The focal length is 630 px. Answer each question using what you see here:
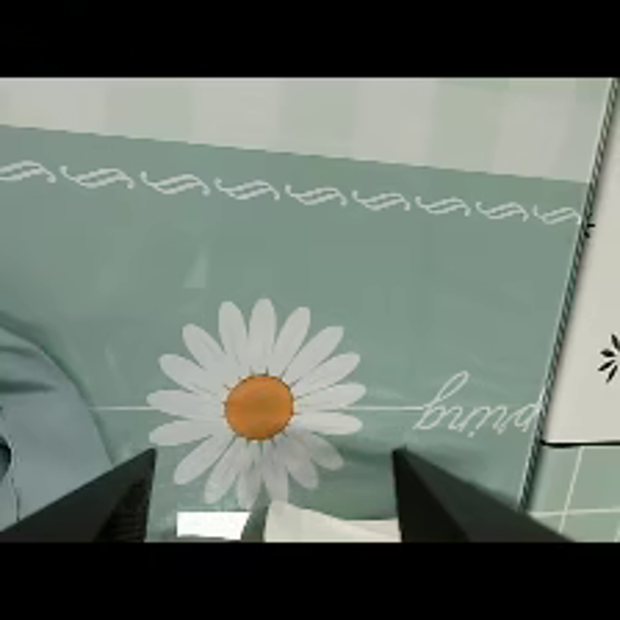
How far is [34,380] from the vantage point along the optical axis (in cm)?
31.2

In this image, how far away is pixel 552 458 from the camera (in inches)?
15.57

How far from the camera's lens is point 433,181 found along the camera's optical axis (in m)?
0.334

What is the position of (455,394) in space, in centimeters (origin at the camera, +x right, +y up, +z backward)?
(10.9, -2.8, -37.4)

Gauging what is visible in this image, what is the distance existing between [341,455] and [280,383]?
0.197 feet

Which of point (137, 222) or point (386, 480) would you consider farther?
point (386, 480)

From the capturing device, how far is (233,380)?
1.110ft

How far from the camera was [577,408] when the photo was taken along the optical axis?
38.8 cm

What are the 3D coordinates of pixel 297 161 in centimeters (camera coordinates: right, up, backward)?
(1.4, 9.1, -31.4)

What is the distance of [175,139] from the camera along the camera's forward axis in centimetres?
29.7

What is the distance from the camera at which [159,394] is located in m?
0.330

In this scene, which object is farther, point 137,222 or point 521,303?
point 521,303

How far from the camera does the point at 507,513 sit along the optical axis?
14.6cm

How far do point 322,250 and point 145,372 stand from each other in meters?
0.111

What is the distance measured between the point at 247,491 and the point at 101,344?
11.8 centimetres

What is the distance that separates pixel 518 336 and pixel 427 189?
0.107 metres

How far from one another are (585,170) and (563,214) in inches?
1.01

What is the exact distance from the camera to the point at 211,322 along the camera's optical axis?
326 mm

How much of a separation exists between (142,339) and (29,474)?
0.091 meters

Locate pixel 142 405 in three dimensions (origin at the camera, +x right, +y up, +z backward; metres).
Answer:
(-0.066, -0.031, -0.330)
